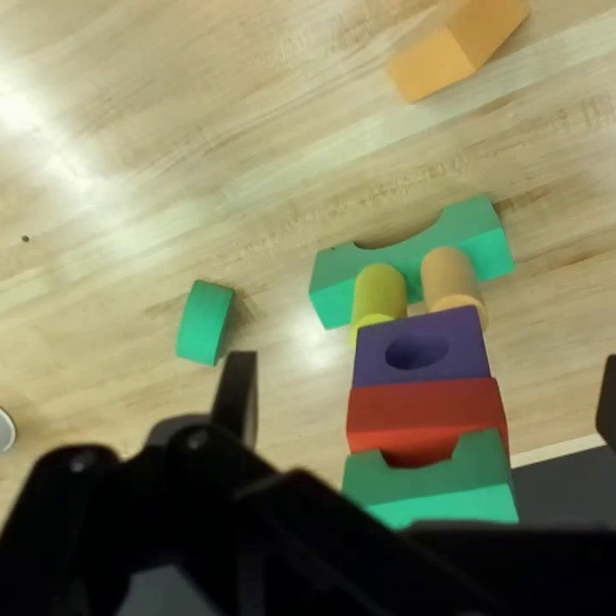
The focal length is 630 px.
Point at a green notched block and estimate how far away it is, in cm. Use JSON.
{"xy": [469, 229], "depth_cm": 46.6}
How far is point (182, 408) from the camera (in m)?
0.657
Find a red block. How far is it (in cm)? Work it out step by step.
Position in the image: (407, 420)
Edge pixels: (347, 430), (505, 417)
Span in pixels = sqrt((505 - 347)^2 + (430 - 417)^2) = 159 px
Real span: about 7.6 cm
Distance = focal length * real span / span in pixels = 630 * 7.6 / 159 = 30.1 cm
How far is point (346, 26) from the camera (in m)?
0.462
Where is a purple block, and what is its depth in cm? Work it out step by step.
Position in the image: (427, 347)
Edge pixels: (356, 351), (484, 341)
Span in pixels = sqrt((484 - 356)^2 + (351 - 341)^2) = 128 px
Real span: about 7.6 cm
Distance = focal length * real span / span in pixels = 630 * 7.6 / 128 = 37.4 cm
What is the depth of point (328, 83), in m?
0.482
